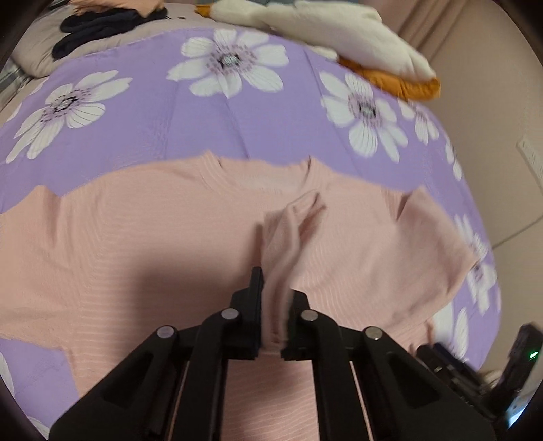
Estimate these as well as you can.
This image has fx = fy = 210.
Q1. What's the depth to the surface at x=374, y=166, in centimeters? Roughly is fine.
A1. The camera is 30 cm from the surface at x=374, y=166.

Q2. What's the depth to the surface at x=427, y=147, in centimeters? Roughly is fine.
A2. The camera is 45 cm from the surface at x=427, y=147.

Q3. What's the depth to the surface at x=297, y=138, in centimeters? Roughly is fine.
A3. The camera is 27 cm from the surface at x=297, y=138.

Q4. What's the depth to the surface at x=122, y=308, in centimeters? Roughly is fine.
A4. The camera is 11 cm from the surface at x=122, y=308.

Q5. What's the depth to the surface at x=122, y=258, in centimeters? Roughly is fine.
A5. The camera is 12 cm from the surface at x=122, y=258.

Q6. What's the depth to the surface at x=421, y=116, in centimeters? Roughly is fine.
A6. The camera is 48 cm from the surface at x=421, y=116.

